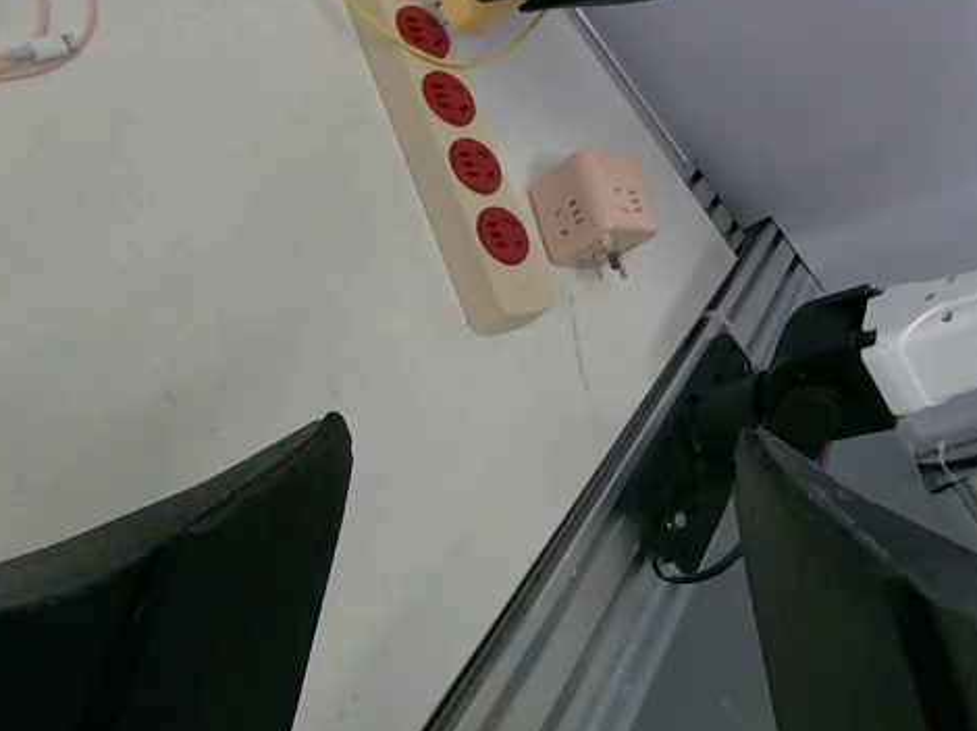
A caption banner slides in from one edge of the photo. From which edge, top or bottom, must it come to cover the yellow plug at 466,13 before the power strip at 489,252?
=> Top.
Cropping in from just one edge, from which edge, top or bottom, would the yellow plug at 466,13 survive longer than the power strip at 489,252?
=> Bottom.
